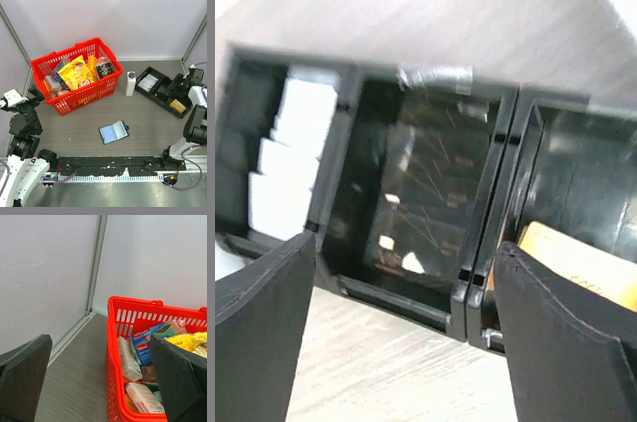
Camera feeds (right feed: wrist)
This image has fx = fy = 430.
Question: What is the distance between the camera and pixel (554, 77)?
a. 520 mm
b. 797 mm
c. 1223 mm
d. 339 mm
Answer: d

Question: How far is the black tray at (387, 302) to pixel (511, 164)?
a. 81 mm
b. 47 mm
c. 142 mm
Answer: c

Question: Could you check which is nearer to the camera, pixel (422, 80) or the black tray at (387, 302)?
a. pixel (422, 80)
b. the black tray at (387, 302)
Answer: a

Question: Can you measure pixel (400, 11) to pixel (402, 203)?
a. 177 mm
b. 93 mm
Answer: a

